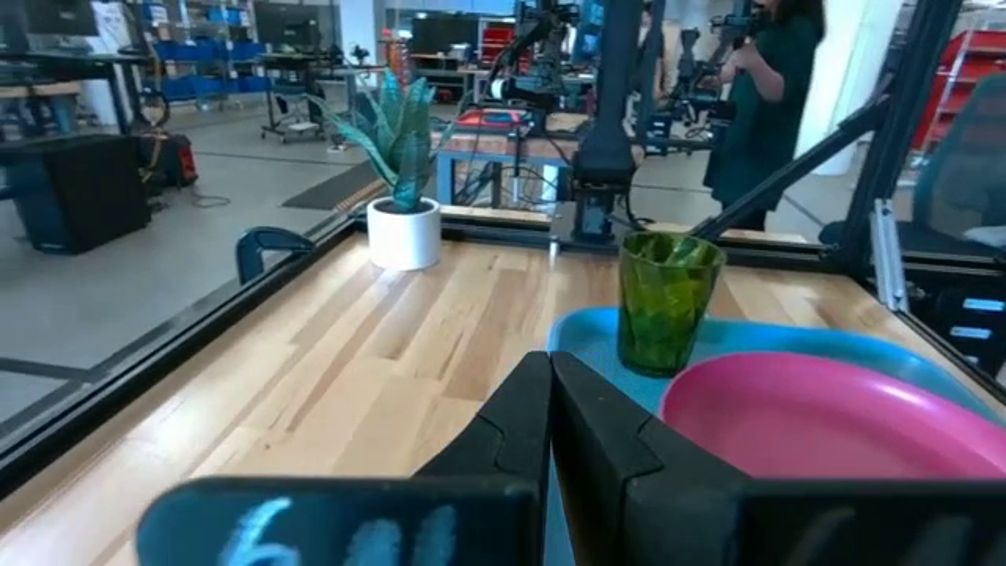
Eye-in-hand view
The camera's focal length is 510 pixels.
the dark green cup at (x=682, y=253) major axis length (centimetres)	13
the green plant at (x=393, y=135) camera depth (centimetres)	61
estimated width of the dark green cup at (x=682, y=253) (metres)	0.07
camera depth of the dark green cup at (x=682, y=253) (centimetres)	48
